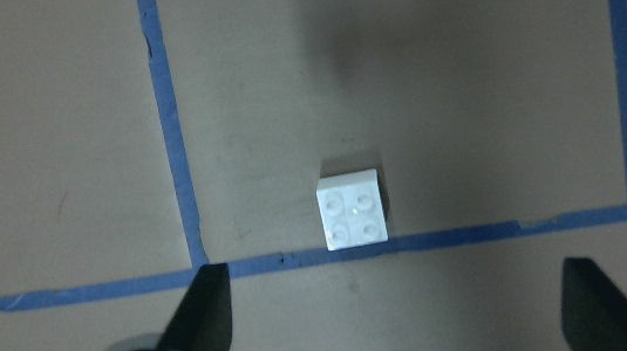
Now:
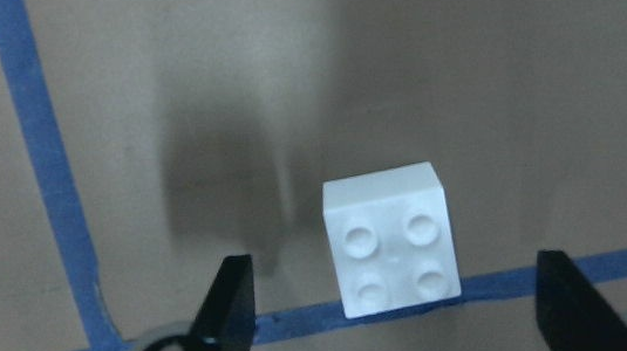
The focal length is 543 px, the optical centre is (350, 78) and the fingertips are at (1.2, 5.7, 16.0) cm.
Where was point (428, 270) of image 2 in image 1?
[368, 224]
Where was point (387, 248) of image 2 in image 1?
[348, 212]
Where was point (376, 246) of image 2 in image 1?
[342, 210]
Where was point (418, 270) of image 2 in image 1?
[364, 224]
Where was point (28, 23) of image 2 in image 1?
[173, 93]
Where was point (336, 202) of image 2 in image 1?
[323, 188]
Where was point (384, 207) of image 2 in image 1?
[346, 190]
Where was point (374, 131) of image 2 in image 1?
[346, 151]
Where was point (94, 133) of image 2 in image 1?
[201, 149]
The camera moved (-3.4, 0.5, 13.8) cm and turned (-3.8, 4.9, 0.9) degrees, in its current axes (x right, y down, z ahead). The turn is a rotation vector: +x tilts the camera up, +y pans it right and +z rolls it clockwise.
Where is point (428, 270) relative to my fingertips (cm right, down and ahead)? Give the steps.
In image 1: (368, 224)
Lens distortion: small
Without the rotation = (368, 224) rotated by (3.8, -4.9, -0.9) degrees = (324, 186)
Parallax in x = 324 - 428 = -104 px
Pixels from centre = 324 - 350 = -26 px
Depth = (focal length * move right - pixels from centre * move ahead) / parallax = (543 * (-3.4) - (-26) * 13.8) / (-104) = (-1846.2 - (-358.8)) / (-104) = -1487.4 / (-104) = 14.3 cm
Right of the camera = (x - centre x) * depth / focal length = (428 - 350) * 14.3 / 543 = 2.1 cm
Down from the camera = (y - centre y) * depth / focal length = (270 - 78) * 14.3 / 543 = 5.1 cm
Offset = (right, down, depth) - fingertips = (2.1, 5.1, 14.3) - (1.2, 5.7, 16.0) = (0.9, -0.6, -1.7) cm
Between the fingers? yes
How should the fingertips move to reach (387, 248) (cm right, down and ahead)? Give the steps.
In image 1: (348, 212)
Lens distortion: small
Without the rotation = (348, 212) rotated by (3.8, -4.9, -0.9) degrees = (304, 175)
Parallax in x = 304 - 387 = -83 px
Pixels from centre = 304 - 350 = -46 px
Depth = (focal length * move right - pixels from centre * move ahead) / parallax = (543 * (-3.4) - (-46) * 13.8) / (-83) = (-1846.2 - (-634.8)) / (-83) = -1211.4 / (-83) = 14.6 cm
Right of the camera = (x - centre x) * depth / focal length = (387 - 350) * 14.6 / 543 = 1.0 cm
Down from the camera = (y - centre y) * depth / focal length = (248 - 78) * 14.6 / 543 = 4.6 cm
Offset = (right, down, depth) - fingertips = (1.0, 4.6, 14.6) - (1.2, 5.7, 16.0) = (-0.2, -1.1, -1.4) cm
Between the fingers? maybe
